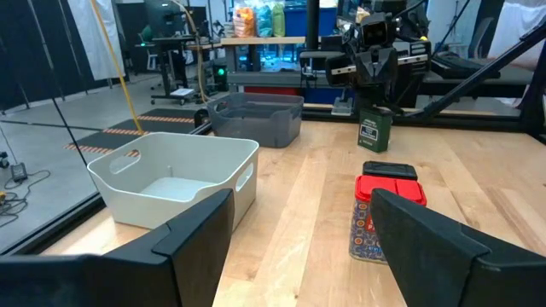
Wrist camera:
(1) What translation, sideways and vertical only, points the jaws at the red-lidded tin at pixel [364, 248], in inches?
Solution: Roughly 3.3 inches right and 5.3 inches down.
(2) How far off is the red-lidded tin from whoever took this picture, in inches?
Solution: Roughly 11.4 inches from the viewpoint.
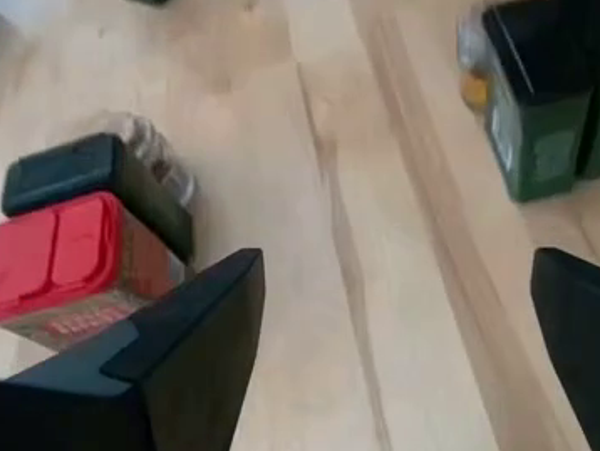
(3) How far off is the red-lidded tin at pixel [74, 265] from whoever took this picture, in inches?
Solution: Roughly 8.5 inches from the viewpoint.
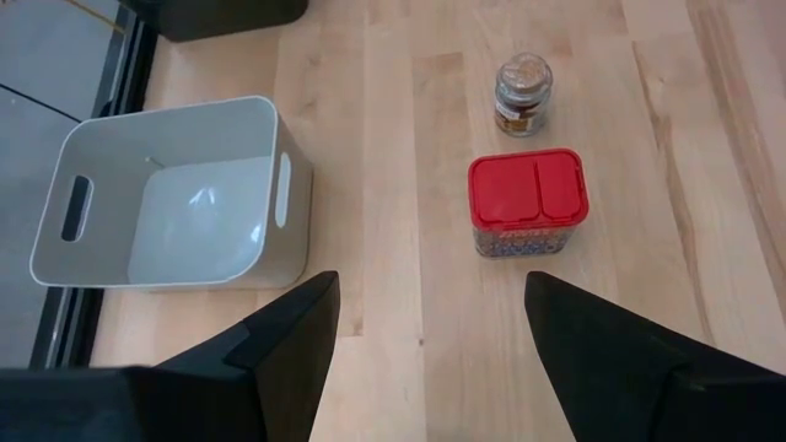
(4) How far off is the round jar at pixel [525, 79] from whoever took this picture, in inches?
Solution: Roughly 10.9 inches from the viewpoint.
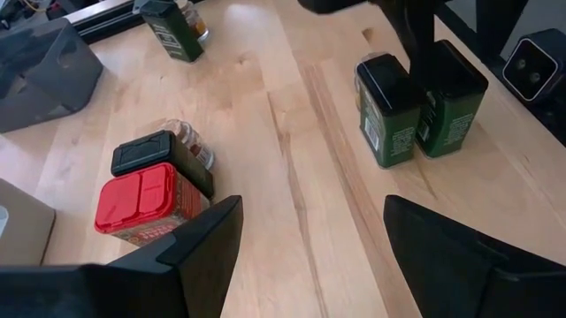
(5) How far off is the red-lidded tin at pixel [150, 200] from whoever took this picture, in inches?
Solution: Roughly 8.3 inches from the viewpoint.
